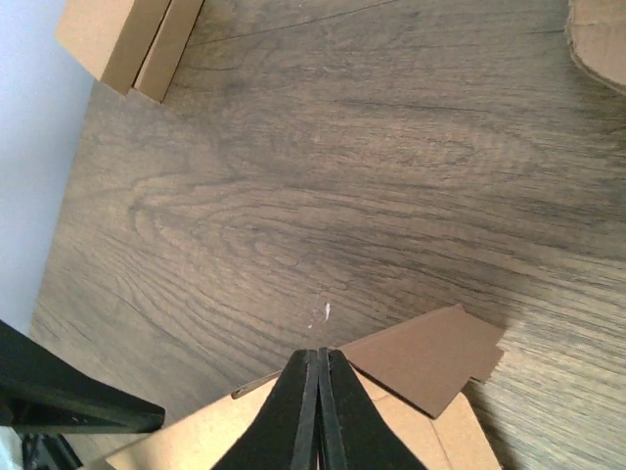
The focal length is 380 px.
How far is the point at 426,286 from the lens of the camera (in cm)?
21.6

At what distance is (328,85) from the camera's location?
0.284 m

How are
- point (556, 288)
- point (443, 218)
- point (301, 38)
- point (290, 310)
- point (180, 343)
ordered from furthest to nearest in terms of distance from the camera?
point (180, 343), point (301, 38), point (290, 310), point (443, 218), point (556, 288)

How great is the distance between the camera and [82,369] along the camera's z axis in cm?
44.5

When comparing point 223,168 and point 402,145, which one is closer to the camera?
point 402,145

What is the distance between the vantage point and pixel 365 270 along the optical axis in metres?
0.242

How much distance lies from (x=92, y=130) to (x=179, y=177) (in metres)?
0.249

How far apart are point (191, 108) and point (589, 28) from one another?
33.5 cm

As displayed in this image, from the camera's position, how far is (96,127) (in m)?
0.528

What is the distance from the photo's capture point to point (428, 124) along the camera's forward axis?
23.1 cm

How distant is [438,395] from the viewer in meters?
0.118

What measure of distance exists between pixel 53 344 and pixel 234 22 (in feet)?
1.521

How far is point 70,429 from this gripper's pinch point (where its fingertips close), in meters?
0.128

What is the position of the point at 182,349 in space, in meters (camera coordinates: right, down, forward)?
(-0.115, 0.102, 0.339)

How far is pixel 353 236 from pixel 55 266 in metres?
0.489

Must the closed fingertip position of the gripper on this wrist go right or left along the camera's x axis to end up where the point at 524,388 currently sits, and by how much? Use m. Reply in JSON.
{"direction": "right", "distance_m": 0.100}

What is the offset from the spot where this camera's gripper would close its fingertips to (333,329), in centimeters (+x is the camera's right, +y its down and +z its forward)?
(1.3, 2.7, 15.4)

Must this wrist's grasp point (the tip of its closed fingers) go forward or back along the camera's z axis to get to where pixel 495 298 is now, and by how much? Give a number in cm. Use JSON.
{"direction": "forward", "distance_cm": 9.9}

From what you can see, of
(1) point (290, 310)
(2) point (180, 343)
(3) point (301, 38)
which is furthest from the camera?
(2) point (180, 343)

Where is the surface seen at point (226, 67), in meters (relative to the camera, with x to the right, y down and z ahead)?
(-0.082, -0.161, 0.365)

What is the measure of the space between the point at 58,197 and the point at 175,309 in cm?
40.6

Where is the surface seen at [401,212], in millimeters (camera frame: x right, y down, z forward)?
(55, -13, 233)

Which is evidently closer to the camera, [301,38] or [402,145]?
[402,145]

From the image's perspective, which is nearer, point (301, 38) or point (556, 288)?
point (556, 288)

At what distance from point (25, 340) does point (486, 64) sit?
0.844 ft

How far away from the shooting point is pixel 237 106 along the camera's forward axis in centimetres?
34.7

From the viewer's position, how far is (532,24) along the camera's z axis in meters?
0.204
